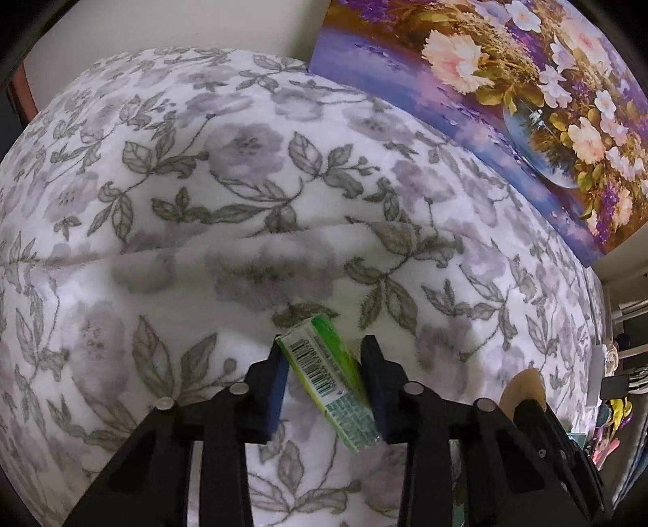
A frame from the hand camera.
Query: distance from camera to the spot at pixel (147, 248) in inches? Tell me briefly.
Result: Somewhere near 5.2 inches.
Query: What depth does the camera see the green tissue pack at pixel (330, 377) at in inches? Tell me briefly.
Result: Approximately 3.9 inches.
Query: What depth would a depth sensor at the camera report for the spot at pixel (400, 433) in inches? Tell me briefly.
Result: 2.5 inches or so.
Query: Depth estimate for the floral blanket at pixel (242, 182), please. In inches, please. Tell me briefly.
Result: About 6.4 inches from the camera.
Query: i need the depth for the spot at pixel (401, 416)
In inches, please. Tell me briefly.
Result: Its depth is about 2.7 inches.
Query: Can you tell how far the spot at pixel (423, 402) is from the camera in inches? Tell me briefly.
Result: 2.7 inches.
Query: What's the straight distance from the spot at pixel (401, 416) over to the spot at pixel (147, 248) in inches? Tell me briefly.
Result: Just about 6.6 inches.
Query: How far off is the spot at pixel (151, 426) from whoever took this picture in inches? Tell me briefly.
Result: 2.1 inches from the camera.
